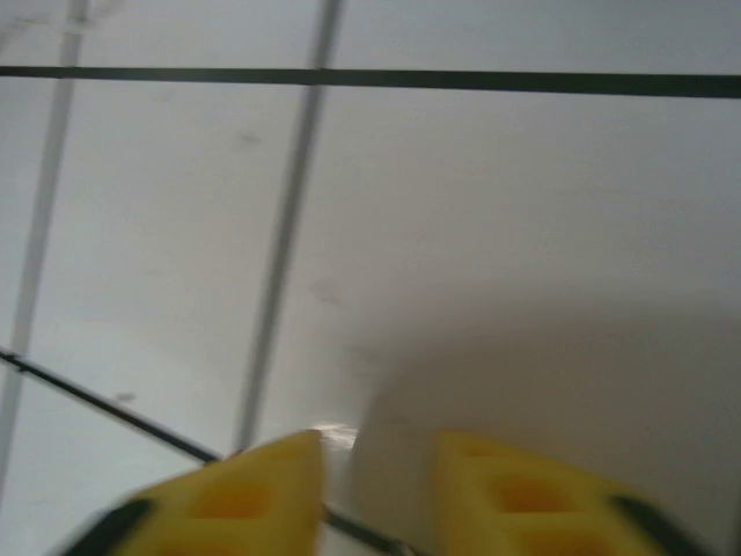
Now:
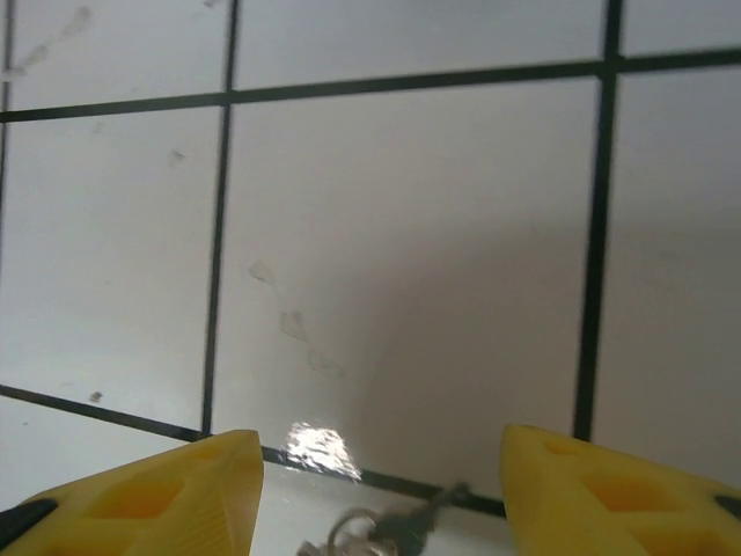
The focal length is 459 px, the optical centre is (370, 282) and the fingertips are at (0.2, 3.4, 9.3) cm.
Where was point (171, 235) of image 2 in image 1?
[232, 229]
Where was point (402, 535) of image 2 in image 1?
out of view
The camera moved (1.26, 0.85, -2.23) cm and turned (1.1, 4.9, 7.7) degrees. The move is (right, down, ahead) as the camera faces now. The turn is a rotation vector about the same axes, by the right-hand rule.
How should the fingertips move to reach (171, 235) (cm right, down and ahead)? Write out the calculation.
Match in image 1: (232, 229)
Lens distortion: small
Without the rotation = (232, 229) rotated by (-1.1, -4.9, -7.7) degrees = (183, 259)
Parallax in y = 259 - 235 = 24 px
Pixels from centre = 259 - 282 = -23 px
Depth = (focal length · move down - pixels from centre · move ahead) / parallax = (459 · 0.85 - (-23) · (-2.23)) / 24 = (390.15 - 51.29) / 24 = 338.86 / 24 = 14.1 cm
Right of the camera = (x - centre x) · depth / focal length = (171 - 370) · 14.1 / 459 = -6.1 cm
Down from the camera = (y - centre y) · depth / focal length = (235 - 282) · 14.1 / 459 = -1.4 cm
From the fingertips = (right, down, depth) - fingertips = (-6.1, -1.4, 14.1) - (0.2, 3.4, 9.3) = (-6.3, -4.8, 4.8) cm
Is that point where the fingertips would close? no
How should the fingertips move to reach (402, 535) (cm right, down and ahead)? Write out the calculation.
Match in image 1: out of view, so can't triangulate
Estimated depth ≈ 11.2 cm
Right of the camera = (x - centre x) · depth / focal length = (402 - 370) · 11.2 / 459 = 0.8 cm
Down from the camera = (y - centre y) · depth / focal length = (535 - 282) · 11.2 / 459 = 6.2 cm
From the fingertips = (right, down, depth) - fingertips = (0.8, 6.2, 11.2) - (0.2, 3.4, 9.3) = (0.6, 2.8, 1.9) cm
Is that point where the fingertips would close? no
